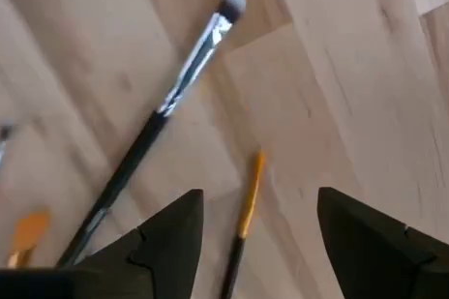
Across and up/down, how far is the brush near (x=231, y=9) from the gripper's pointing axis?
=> Shift 1.2 cm to the left and 6.2 cm up.
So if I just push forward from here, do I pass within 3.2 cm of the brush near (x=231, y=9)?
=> No
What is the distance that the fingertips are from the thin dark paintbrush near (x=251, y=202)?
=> About 2.4 cm straight-line.
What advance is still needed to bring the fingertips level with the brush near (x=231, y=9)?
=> Approx. 2.8 cm.
